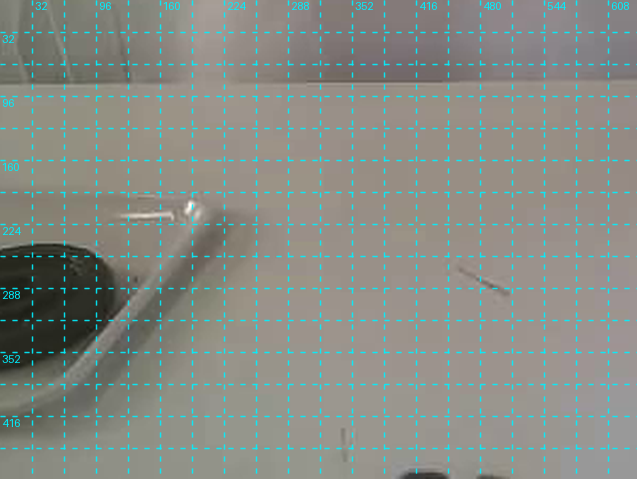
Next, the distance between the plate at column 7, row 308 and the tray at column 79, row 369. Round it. Around 6 centimeters.
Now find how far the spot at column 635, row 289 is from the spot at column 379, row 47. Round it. Around 32 centimeters.
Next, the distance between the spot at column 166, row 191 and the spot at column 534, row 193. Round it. Around 22 centimeters.
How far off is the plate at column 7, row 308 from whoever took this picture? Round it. Around 51 centimeters.
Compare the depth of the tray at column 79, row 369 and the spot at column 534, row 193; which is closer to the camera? The tray at column 79, row 369.
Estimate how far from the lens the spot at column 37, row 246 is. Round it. Around 56 centimeters.
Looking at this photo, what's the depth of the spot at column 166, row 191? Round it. Around 63 centimeters.
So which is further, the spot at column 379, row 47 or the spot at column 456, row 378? The spot at column 379, row 47.
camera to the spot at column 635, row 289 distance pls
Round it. Around 46 centimeters.
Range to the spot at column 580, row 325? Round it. Around 44 centimeters.
